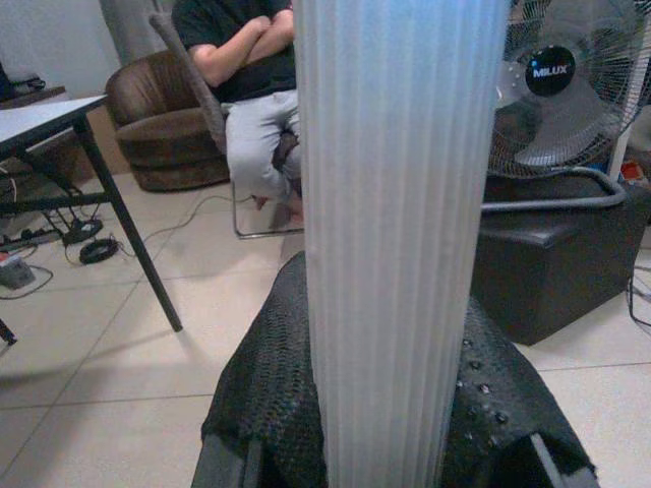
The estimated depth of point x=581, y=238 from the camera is 902 millimeters.
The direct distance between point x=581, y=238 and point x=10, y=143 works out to 1160 millimeters.
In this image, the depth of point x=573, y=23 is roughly 824 millimeters.
